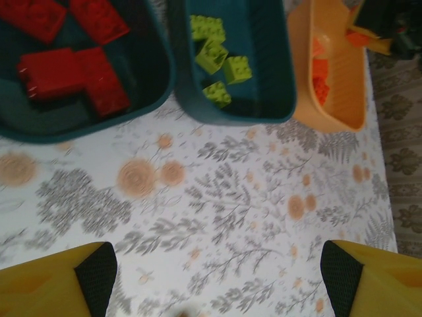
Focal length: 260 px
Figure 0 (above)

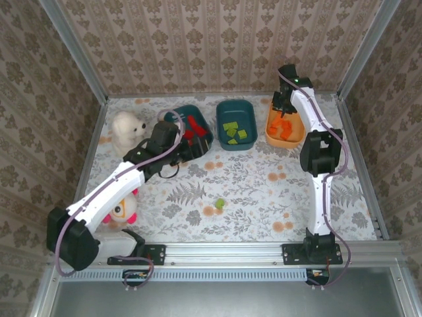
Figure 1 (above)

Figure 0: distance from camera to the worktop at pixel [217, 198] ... 33.1 cm.
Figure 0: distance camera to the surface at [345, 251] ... 7.8 cm.
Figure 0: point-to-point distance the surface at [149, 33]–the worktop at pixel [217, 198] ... 20.2 cm.
